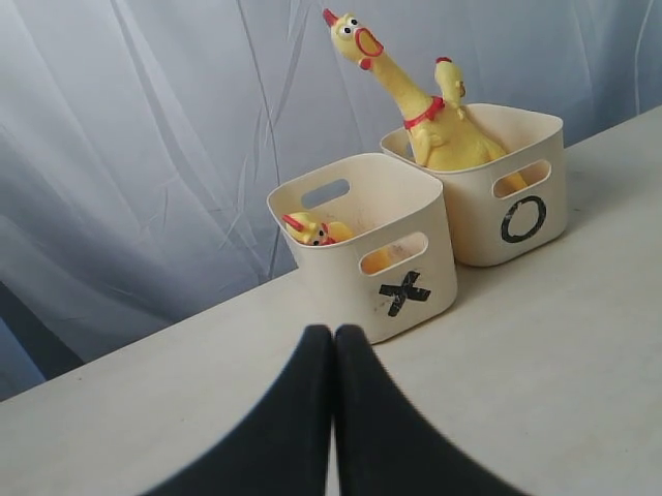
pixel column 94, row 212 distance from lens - 845mm.
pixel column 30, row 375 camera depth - 1065mm.
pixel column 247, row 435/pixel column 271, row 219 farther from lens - Pixel column 271, row 219.
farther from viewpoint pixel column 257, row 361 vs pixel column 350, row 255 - Pixel column 257, row 361.
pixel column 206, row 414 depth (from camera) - 560mm.
